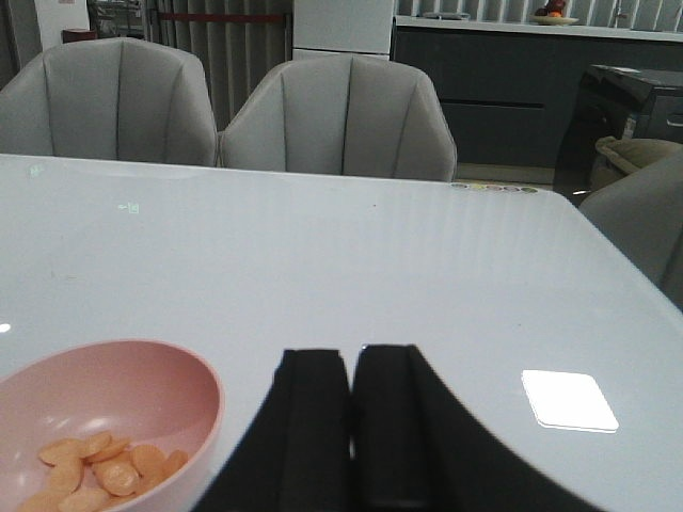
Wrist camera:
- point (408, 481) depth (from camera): 8 cm.
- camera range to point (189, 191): 77 cm.
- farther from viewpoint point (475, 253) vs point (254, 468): Point (475, 253).
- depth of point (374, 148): 113 cm.
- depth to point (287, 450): 8 cm.
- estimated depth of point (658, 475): 34 cm.
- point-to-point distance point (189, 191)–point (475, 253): 42 cm.
